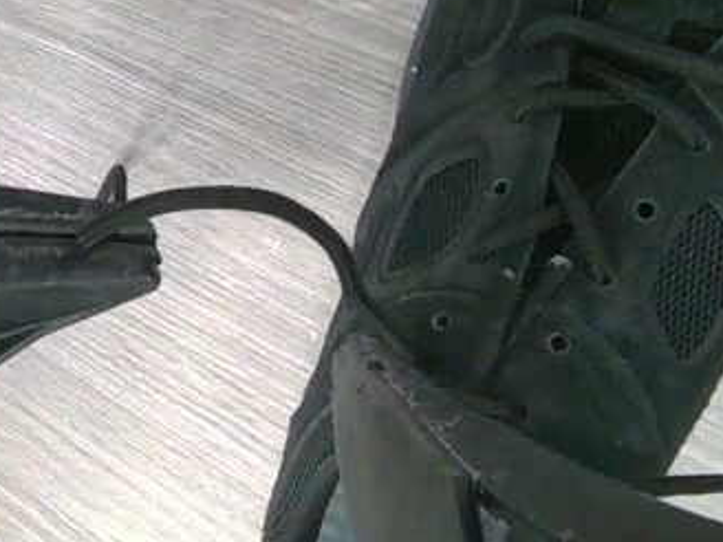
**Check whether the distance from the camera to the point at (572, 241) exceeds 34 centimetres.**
no

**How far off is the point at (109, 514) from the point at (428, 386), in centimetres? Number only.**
30

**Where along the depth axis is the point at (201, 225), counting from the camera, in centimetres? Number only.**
33

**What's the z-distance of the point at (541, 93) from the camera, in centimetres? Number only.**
20

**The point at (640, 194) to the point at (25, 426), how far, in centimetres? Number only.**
28

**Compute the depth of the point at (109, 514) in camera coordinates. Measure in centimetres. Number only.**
38

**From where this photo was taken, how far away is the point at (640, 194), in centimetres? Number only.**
19

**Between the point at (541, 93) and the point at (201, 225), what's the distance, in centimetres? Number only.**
16

